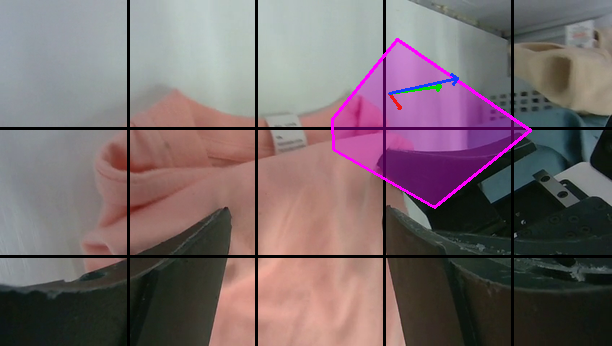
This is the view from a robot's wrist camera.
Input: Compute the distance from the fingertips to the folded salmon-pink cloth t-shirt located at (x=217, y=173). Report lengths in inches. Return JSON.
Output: {"estimate_in": 1.9}
